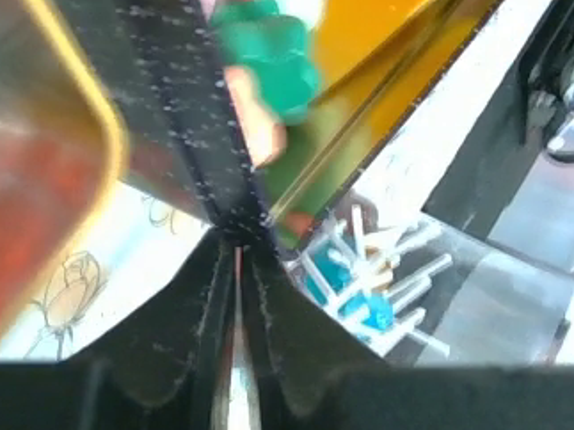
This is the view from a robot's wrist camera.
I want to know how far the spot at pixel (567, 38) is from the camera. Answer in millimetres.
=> 434 mm, roughly.
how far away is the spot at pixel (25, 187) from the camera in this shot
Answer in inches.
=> About 4.7 in from the camera.
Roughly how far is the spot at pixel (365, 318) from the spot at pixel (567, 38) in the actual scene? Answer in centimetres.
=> roughly 30.2 cm
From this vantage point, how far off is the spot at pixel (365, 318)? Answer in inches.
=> Roughly 8.4 in from the viewpoint.
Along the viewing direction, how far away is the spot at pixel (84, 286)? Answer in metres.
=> Its depth is about 0.167 m.
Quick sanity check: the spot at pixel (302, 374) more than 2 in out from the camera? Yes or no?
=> Yes.
